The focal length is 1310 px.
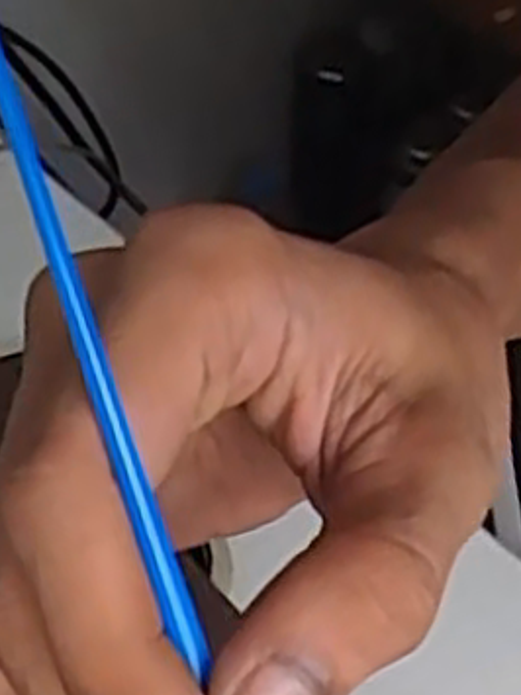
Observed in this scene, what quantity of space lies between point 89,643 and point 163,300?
5.0 centimetres

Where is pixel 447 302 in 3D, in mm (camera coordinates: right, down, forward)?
(35, -8, 245)

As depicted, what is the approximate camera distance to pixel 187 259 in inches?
7.73

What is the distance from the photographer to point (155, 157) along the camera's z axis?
4.092 ft

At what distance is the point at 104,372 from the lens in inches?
7.29

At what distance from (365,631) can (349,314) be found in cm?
5.5

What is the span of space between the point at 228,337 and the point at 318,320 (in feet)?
0.06

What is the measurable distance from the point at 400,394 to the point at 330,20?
1106 millimetres

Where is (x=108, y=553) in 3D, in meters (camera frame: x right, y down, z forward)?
(-0.020, 0.028, 0.175)

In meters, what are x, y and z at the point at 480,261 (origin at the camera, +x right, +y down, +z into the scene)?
(0.047, -0.018, 0.278)

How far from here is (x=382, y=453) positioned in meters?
0.21

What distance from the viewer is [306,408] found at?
213mm

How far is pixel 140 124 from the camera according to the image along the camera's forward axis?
1.22 meters

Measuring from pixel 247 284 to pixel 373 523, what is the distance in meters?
0.04

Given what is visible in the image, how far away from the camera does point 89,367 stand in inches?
7.28

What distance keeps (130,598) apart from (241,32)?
1.10m

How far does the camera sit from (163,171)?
4.129 ft

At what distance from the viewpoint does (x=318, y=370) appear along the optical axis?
0.695 feet
